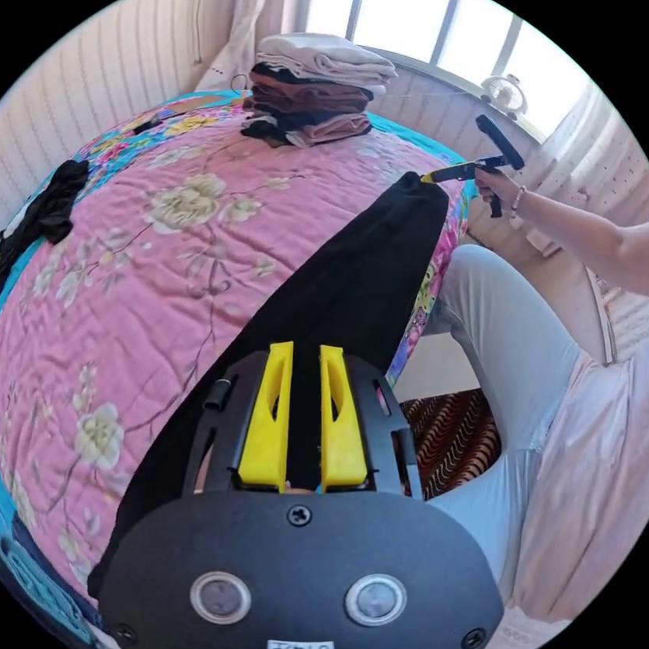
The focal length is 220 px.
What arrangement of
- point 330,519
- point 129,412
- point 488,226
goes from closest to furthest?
point 330,519 < point 129,412 < point 488,226

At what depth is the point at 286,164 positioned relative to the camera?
0.421m

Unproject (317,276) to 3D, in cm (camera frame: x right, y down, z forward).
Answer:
(-0.9, -6.5, 29.4)

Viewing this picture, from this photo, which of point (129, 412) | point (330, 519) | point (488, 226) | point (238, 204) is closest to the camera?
point (330, 519)

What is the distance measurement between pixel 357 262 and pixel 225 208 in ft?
0.813

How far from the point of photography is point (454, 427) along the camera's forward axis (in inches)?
15.83

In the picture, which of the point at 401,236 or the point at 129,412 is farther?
the point at 401,236

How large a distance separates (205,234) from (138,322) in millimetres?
172

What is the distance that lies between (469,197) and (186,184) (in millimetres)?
842

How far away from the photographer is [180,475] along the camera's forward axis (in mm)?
162

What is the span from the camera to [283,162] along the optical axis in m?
0.425

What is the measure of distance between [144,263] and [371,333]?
0.371 meters

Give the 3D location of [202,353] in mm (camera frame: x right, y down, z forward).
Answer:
(-143, 32, 232)

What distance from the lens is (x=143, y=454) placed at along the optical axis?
166mm

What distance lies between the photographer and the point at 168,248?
29.4 centimetres

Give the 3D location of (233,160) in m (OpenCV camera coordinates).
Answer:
(-0.204, -0.393, 0.410)

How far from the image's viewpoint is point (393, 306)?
0.309m

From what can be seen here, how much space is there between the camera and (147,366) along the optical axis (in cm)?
20.9

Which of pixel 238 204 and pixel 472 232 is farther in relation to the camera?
pixel 472 232

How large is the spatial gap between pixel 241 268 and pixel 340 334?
0.535 ft

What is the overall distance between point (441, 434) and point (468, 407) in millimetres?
86

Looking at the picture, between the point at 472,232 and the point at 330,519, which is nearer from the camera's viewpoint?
the point at 330,519

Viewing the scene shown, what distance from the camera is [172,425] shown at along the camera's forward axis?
0.604ft
